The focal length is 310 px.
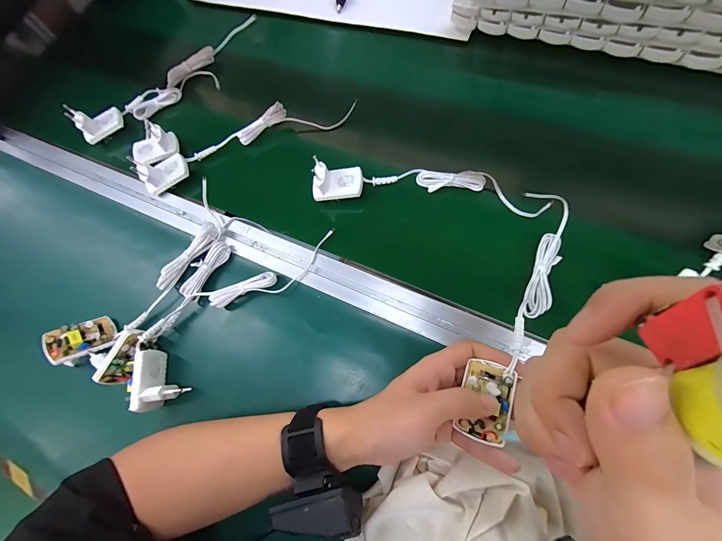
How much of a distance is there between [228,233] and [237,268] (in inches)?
1.81

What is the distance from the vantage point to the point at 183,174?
41.3 centimetres

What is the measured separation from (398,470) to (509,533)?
9.2 centimetres

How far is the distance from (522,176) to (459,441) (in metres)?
0.413

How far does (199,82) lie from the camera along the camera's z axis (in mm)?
492

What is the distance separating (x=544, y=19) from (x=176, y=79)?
53.5 centimetres

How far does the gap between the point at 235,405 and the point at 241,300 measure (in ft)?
0.376

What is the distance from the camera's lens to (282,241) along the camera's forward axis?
1.261 ft

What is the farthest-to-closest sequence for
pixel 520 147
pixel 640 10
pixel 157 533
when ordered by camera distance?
1. pixel 520 147
2. pixel 640 10
3. pixel 157 533

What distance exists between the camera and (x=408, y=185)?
15.12 inches

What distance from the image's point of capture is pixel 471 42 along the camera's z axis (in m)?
0.453

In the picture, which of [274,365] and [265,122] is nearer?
[274,365]

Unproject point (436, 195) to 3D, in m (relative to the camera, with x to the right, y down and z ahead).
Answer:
(0.094, -0.094, 0.386)

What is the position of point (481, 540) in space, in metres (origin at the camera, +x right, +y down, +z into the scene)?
(0.090, 0.201, 0.230)

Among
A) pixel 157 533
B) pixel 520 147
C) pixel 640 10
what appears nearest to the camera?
pixel 157 533

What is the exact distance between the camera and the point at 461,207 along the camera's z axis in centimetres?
38.3

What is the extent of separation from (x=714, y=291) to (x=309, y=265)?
1.036ft

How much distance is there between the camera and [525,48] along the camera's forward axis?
1.428 ft

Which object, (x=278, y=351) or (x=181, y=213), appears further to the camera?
(x=181, y=213)

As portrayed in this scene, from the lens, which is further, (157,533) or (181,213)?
(181,213)

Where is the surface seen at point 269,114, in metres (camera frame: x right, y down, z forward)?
(-0.124, -0.211, 0.418)

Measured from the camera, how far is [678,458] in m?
0.083

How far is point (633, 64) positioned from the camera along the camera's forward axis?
1.251ft
